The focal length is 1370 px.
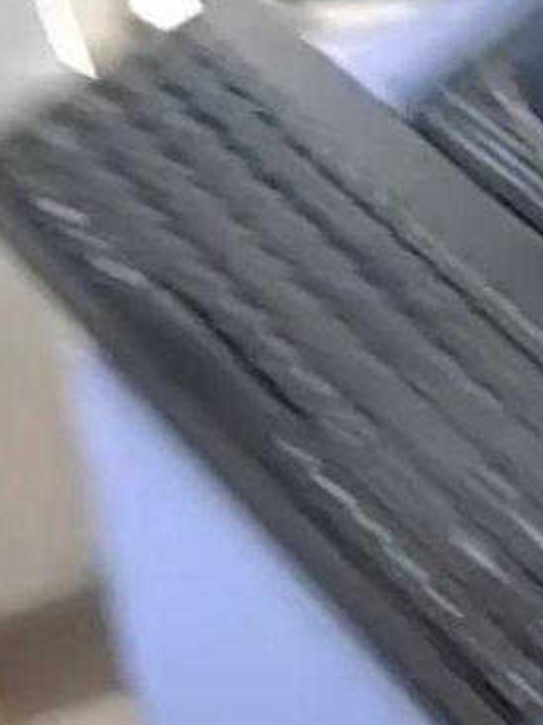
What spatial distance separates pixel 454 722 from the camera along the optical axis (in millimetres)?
432

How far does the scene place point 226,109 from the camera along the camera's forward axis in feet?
1.696

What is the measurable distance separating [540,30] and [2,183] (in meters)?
0.236

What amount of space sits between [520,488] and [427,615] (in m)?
0.054

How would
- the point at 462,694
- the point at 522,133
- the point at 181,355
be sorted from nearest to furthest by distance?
the point at 462,694, the point at 181,355, the point at 522,133

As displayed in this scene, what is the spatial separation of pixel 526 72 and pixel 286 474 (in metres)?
0.214

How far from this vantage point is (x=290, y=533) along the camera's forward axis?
17.78 inches

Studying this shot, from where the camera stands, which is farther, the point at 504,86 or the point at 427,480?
the point at 504,86

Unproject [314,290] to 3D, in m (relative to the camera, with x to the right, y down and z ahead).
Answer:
(0.015, -0.026, 0.484)

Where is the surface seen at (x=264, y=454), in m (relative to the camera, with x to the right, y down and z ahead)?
(-0.002, 0.030, 0.461)

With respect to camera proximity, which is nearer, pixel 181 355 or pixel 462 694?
pixel 462 694

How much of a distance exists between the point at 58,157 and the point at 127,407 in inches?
4.00

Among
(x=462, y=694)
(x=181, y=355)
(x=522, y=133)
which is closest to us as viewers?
(x=462, y=694)

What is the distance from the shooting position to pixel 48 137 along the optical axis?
510 millimetres

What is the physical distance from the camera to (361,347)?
475 millimetres

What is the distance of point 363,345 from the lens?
475 mm

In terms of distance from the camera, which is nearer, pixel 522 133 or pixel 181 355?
pixel 181 355

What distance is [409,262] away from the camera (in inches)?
19.26

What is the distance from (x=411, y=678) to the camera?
43.6 cm

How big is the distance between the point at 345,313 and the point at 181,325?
2.27 inches

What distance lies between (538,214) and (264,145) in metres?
0.111

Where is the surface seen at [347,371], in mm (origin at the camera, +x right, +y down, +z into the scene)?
(26, 3, 471)

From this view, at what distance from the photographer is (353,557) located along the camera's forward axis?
1.446ft
